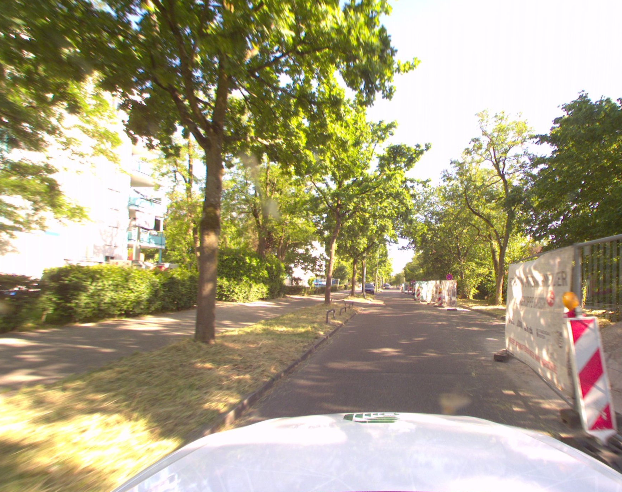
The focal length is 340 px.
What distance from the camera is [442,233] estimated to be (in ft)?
112

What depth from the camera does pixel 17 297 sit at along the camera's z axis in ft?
28.1

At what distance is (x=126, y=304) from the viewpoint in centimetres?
1140

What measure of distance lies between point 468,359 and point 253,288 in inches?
626

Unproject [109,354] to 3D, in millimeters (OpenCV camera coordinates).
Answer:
(-3545, 1953, 6712)

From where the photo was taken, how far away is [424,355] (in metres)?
6.98

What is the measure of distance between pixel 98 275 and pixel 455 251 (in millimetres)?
37809

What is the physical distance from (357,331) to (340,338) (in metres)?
1.44

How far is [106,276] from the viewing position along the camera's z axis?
34.9ft

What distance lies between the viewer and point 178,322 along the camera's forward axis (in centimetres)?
1106

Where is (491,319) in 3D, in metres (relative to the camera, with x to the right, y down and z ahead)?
(8.40, 3.34, 14.62)

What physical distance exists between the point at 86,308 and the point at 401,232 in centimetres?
2995

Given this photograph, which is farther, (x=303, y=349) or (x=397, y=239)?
(x=397, y=239)

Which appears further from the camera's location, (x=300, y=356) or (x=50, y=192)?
(x=50, y=192)

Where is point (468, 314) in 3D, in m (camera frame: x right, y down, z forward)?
(8.66, 3.68, 17.44)

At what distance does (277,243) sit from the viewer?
1117 inches

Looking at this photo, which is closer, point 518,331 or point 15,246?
point 518,331

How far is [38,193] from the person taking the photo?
13489 millimetres

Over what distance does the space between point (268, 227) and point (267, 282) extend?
367 centimetres

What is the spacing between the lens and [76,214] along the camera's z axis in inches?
580

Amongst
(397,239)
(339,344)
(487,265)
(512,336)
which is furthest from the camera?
(397,239)

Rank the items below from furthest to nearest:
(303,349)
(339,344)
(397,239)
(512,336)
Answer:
(397,239) → (339,344) → (303,349) → (512,336)

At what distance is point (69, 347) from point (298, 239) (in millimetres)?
23495
